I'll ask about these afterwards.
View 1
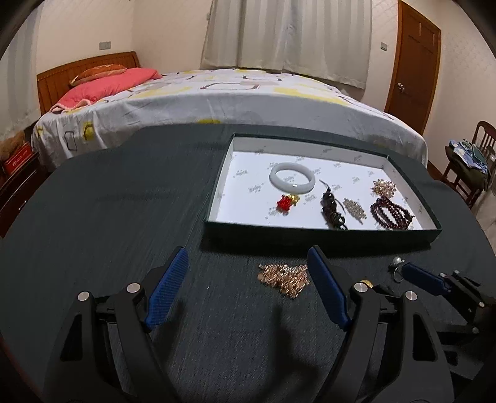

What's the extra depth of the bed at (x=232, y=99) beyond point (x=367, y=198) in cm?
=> 25.0 cm
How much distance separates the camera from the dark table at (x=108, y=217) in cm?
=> 20.6 cm
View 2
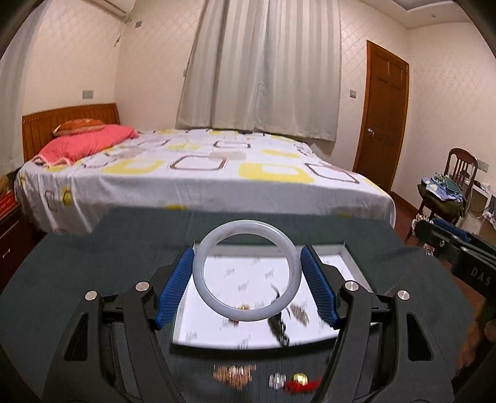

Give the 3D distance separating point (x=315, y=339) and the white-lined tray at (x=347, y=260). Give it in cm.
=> 20.1 cm
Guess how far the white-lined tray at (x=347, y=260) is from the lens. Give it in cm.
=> 36.1 cm
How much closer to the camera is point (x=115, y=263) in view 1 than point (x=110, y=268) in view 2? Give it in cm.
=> 12.8 cm
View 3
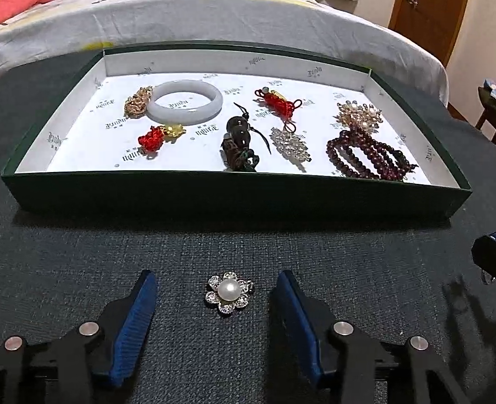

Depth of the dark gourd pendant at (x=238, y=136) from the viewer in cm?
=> 18.6 cm
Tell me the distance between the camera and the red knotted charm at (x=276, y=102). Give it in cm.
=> 23.2 cm
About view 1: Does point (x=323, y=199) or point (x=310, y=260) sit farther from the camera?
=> point (x=323, y=199)
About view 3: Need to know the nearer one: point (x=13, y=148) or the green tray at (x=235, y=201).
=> the green tray at (x=235, y=201)
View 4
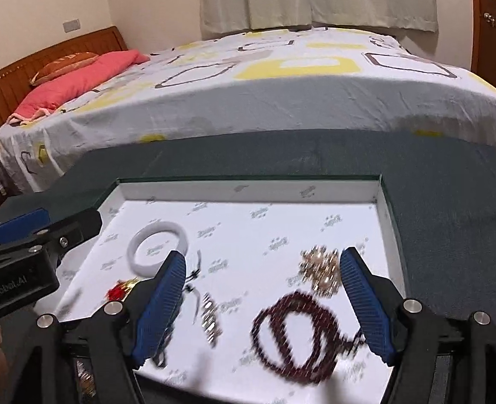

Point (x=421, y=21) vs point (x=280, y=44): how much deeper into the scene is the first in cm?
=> 25.2 cm
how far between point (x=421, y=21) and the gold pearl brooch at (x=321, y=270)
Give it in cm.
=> 189.2 cm
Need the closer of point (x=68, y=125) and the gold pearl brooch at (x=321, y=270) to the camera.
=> the gold pearl brooch at (x=321, y=270)
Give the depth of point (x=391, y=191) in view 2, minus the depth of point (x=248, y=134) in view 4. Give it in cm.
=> 181.6 cm
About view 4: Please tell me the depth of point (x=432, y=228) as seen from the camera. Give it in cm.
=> 21.4 cm
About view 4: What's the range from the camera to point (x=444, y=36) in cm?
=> 117.2 cm
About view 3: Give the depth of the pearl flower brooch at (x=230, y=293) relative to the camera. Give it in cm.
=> 11.8 cm
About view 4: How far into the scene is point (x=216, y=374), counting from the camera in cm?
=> 15.7 cm
